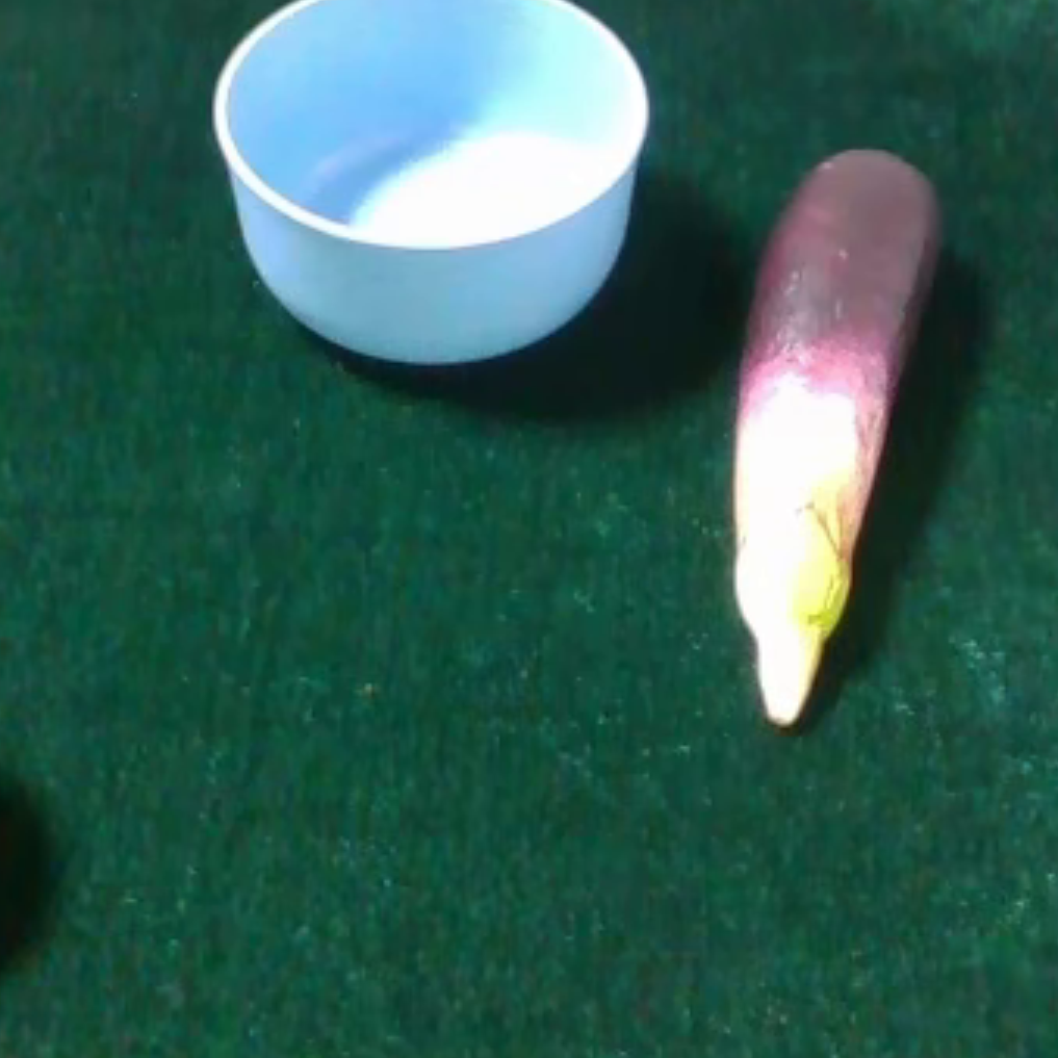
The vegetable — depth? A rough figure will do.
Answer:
469 millimetres
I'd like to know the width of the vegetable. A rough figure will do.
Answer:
36 millimetres
